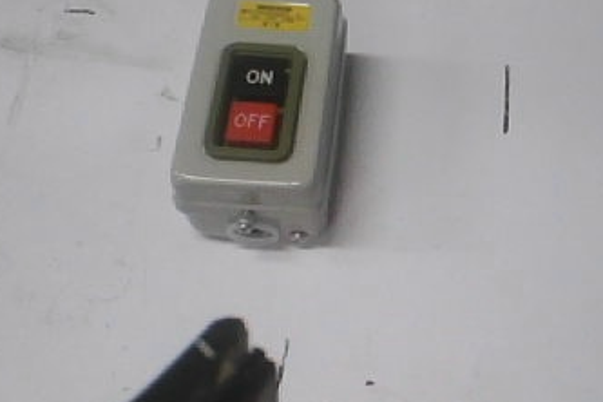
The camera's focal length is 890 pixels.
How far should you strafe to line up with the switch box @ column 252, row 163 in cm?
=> left 7.1
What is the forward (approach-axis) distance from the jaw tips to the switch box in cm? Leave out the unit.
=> 20.7
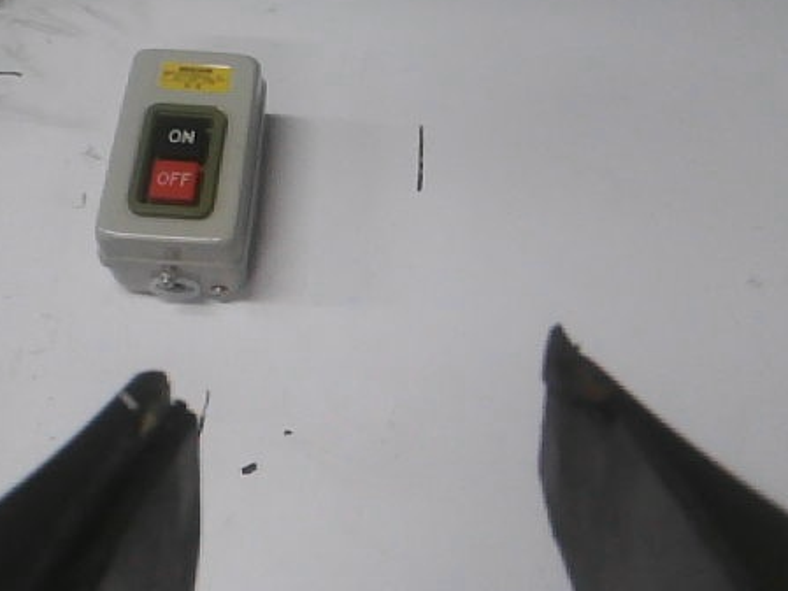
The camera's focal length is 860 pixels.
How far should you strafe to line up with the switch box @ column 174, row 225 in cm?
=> left 7.1
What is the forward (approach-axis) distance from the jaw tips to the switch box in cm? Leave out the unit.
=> 20.7
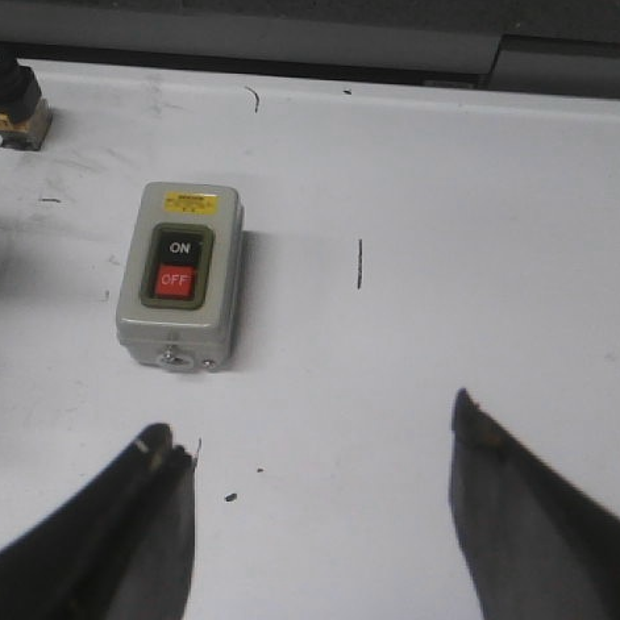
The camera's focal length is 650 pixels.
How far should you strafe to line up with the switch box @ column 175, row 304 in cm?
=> left 7.1
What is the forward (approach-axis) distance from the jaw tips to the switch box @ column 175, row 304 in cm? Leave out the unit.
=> 20.9
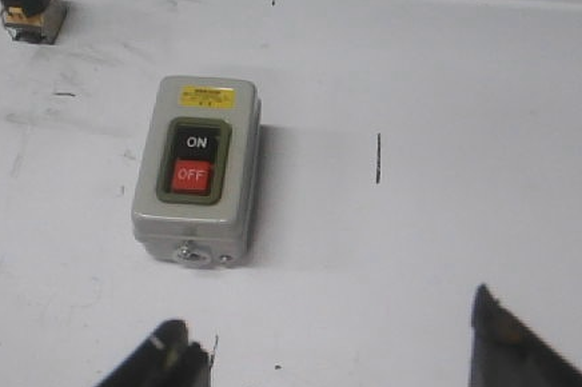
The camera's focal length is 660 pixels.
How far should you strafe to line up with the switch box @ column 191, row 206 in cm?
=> left 7.1
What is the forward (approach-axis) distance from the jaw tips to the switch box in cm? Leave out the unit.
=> 20.8
